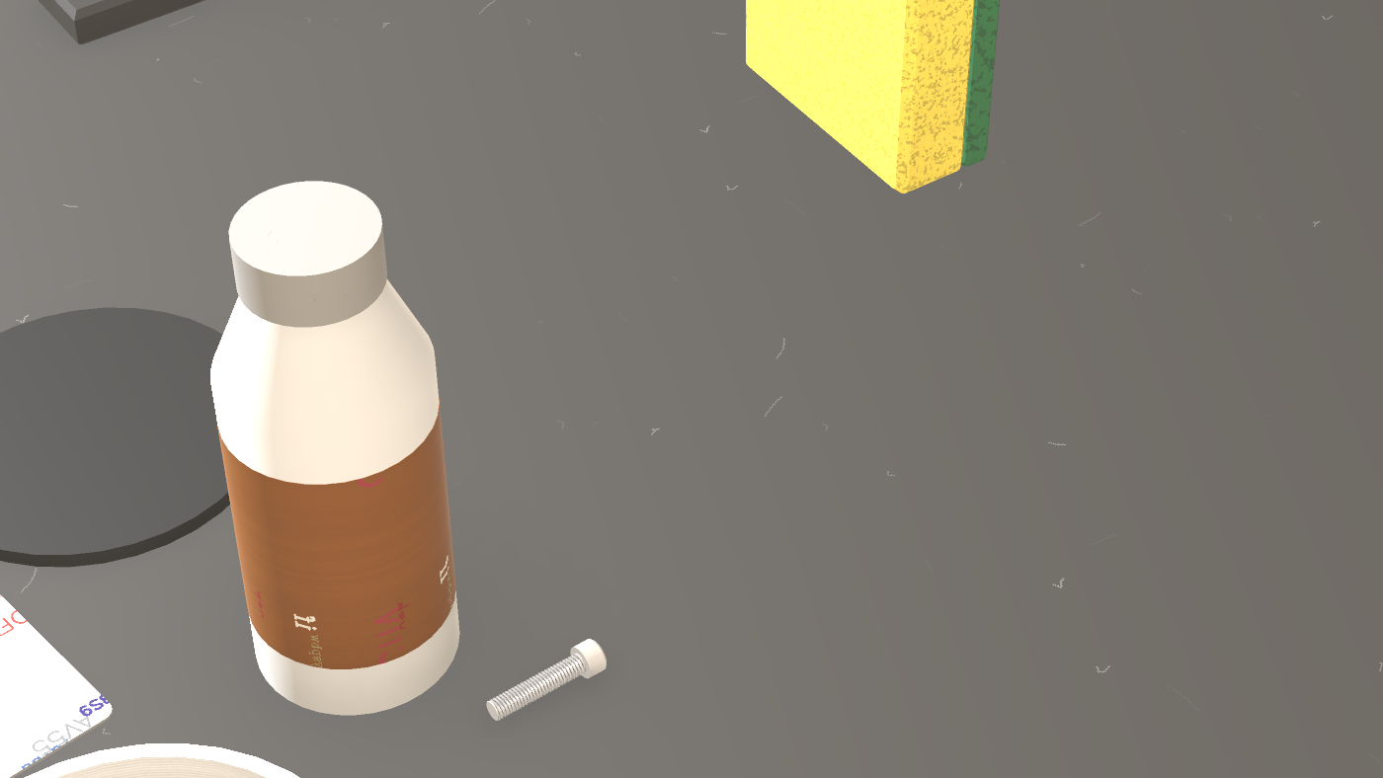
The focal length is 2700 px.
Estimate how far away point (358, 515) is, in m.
0.552
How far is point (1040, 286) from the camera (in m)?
0.700
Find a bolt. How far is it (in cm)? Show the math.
Pixel: (550, 678)
Opposite edges: (488, 708), (603, 651)
Size in pixels = √((603 − 488)² + (708 − 651)²) = 128 px
Physical size ≈ 2.9 cm
Distance from the camera = focal length × physical size / size in pixels = 2700 × 2.9 / 128 = 61.2 cm
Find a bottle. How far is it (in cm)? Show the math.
Pixel: (334, 457)
Opposite edges: (223, 461), (442, 434)
Size in pixels = √((442 − 223)² + (461 − 434)²) = 221 px
Physical size ≈ 4.5 cm
Distance from the camera = focal length × physical size / size in pixels = 2700 × 4.5 / 221 = 55.0 cm
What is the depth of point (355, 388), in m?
0.535
